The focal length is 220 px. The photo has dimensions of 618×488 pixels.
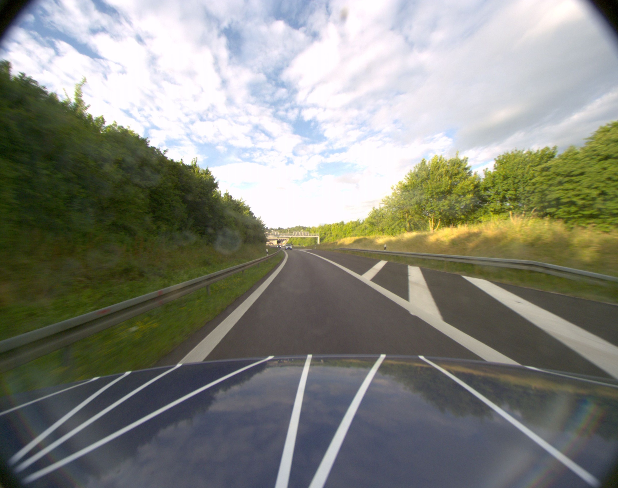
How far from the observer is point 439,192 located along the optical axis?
22.9m

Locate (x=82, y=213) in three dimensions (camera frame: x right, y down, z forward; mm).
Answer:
(-9921, -1450, 9446)

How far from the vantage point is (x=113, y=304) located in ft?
19.2

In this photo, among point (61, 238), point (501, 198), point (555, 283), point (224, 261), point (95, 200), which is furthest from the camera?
point (501, 198)

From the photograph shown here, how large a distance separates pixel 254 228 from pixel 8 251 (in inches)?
1231

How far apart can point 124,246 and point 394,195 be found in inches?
1254

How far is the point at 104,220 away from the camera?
9221 millimetres

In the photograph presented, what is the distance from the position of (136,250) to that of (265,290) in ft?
20.4

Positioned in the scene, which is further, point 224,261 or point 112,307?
point 224,261

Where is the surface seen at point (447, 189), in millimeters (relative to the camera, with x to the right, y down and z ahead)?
(13491, -5601, 21304)

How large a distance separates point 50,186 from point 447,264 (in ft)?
50.8

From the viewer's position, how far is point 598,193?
28.8 ft

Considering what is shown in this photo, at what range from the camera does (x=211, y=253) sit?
16.3 metres

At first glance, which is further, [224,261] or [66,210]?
[224,261]

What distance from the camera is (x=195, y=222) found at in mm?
18156

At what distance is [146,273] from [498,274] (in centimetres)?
1293

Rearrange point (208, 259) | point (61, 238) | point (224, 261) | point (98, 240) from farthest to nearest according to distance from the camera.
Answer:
point (224, 261), point (208, 259), point (98, 240), point (61, 238)

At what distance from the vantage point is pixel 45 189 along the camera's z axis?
674 centimetres

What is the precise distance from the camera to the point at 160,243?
1159 centimetres

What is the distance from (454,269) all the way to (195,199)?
16.5 m

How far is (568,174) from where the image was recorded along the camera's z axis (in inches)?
370

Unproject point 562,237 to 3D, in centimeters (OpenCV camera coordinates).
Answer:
(1206, -41, 1038)

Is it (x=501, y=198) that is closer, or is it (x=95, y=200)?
(x=95, y=200)
